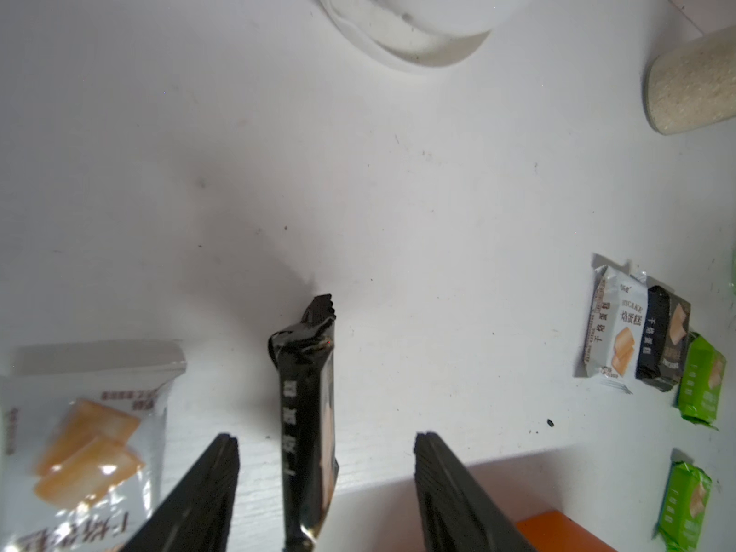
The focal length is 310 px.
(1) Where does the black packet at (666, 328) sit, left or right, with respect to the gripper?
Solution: Should be right.
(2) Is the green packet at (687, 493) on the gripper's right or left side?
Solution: Right, that's it.
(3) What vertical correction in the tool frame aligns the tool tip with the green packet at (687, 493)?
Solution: That's 20.8 centimetres down, gripper frame.
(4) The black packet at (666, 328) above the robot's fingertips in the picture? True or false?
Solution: True.
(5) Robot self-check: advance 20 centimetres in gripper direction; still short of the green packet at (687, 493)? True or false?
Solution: False.
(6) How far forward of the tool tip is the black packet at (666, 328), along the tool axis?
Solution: That'd be 14.1 centimetres.
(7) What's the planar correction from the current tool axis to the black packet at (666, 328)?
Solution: It's 27.4 centimetres right and 6.5 centimetres down in the gripper's frame.
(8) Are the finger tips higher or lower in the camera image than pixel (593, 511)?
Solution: In the camera image, the finger tips appear higher than pixel (593, 511).
